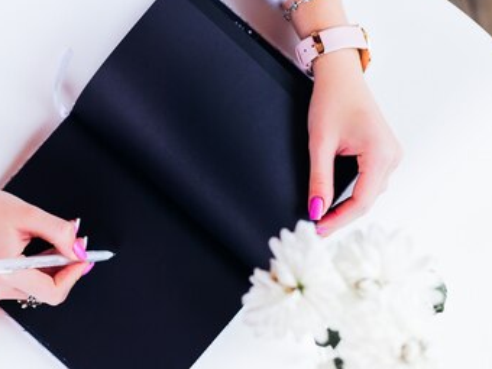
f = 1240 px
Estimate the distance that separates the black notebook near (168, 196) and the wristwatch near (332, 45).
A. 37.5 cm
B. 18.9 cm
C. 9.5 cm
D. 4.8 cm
B
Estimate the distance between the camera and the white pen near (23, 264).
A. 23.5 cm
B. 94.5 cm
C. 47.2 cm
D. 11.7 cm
B
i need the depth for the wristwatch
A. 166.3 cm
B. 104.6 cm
B
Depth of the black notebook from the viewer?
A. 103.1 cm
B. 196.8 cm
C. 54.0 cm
A
